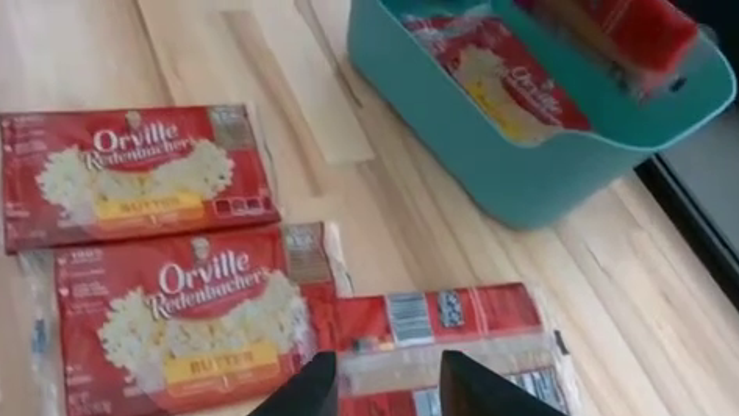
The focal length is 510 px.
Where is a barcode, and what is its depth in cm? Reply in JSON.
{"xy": [406, 304], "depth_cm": 32.4}
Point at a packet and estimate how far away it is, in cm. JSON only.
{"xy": [108, 175], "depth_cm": 31.8}
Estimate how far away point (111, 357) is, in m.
0.27
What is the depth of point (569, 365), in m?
0.35
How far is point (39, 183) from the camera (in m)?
0.30
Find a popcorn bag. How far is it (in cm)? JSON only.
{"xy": [182, 321], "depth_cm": 28.7}
